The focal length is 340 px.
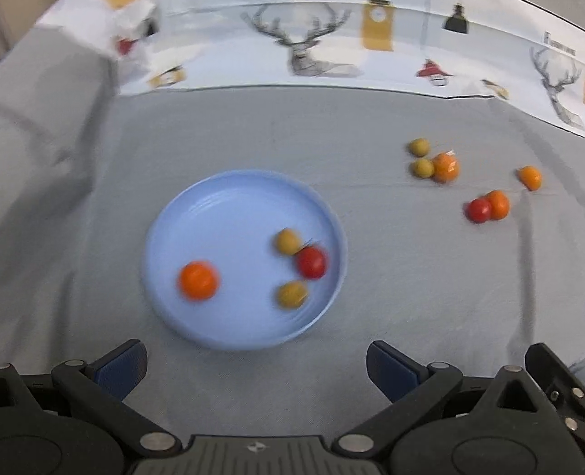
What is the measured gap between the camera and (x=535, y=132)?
49.0 cm

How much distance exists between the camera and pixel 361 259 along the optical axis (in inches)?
13.96

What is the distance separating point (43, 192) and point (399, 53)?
0.629m

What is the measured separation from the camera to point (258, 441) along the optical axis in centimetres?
5.8

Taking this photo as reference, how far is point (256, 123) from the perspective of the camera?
453mm

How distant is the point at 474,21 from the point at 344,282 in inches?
23.67

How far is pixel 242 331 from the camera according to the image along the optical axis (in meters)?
0.300

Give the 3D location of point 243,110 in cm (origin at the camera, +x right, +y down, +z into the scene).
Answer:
(-6.8, -18.7, 46.7)

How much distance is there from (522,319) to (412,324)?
15.1 centimetres

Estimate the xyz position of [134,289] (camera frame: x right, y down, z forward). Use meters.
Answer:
(-0.161, 0.052, 0.315)

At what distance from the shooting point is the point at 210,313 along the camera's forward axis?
306 mm

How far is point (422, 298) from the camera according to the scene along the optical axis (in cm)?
33.4

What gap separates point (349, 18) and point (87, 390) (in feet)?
2.179

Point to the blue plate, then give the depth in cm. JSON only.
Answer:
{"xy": [178, 212], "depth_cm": 34.7}

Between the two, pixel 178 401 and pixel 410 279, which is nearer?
pixel 178 401

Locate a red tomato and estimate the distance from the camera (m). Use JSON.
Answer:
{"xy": [311, 262], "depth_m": 0.322}

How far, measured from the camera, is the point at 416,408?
0.230ft

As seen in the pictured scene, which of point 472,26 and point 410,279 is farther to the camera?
point 472,26

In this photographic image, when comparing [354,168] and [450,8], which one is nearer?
[354,168]
